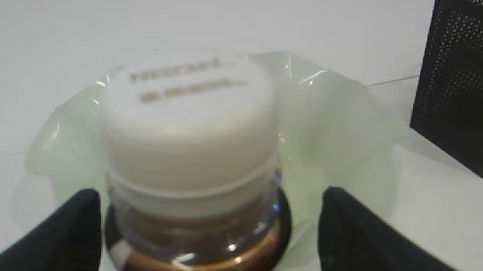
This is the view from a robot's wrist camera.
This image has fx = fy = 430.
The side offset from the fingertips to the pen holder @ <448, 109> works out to 16.7 centimeters to the right.
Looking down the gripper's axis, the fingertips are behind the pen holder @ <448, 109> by 18.3 centimeters.
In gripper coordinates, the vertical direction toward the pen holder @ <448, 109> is down.
